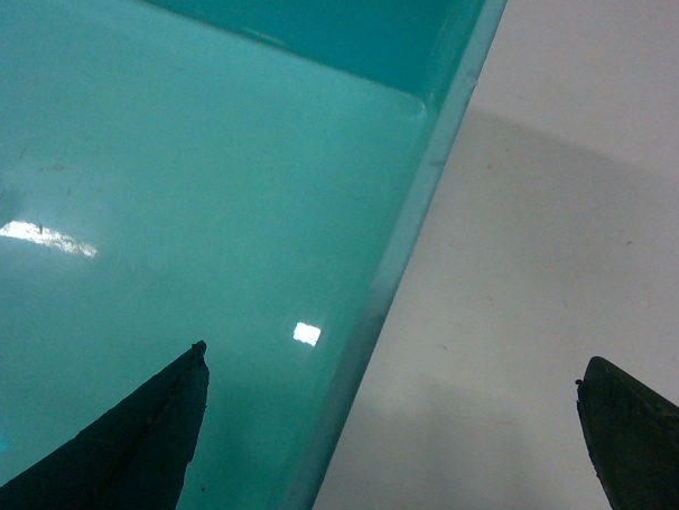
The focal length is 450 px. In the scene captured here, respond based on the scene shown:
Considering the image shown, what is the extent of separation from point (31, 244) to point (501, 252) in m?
0.183

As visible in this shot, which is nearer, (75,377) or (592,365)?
(592,365)

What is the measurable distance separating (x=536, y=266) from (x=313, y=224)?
0.093 meters

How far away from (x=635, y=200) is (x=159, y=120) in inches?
8.20

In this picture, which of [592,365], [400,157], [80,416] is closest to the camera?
[592,365]

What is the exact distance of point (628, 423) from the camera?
82 mm

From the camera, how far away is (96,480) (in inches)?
2.57

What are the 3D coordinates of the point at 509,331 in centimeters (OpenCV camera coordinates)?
(6.7, 3.0, 17.5)

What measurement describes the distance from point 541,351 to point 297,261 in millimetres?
101

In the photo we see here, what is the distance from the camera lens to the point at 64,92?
0.196 meters

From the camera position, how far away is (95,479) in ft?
0.214

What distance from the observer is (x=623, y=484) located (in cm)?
8.4

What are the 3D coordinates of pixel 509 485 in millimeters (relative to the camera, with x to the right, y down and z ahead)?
(60, 82, 156)

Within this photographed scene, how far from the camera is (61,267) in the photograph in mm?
170

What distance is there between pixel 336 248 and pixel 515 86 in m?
0.122

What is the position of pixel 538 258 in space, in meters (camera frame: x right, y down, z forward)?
(0.082, 0.002, 0.185)

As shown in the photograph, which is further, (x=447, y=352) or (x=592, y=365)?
(x=447, y=352)

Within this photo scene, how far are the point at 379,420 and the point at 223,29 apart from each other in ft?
0.596

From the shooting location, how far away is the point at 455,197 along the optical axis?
0.635ft

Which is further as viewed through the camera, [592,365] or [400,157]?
[400,157]

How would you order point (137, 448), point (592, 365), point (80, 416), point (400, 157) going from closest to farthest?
1. point (137, 448)
2. point (592, 365)
3. point (80, 416)
4. point (400, 157)

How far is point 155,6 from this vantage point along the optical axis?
0.694 ft

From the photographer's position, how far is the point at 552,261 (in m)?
0.184
